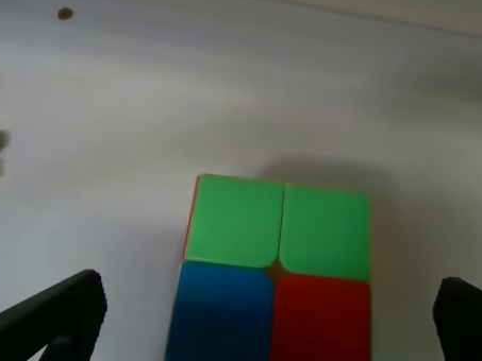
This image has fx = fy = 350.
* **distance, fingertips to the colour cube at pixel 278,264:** 0.8 cm
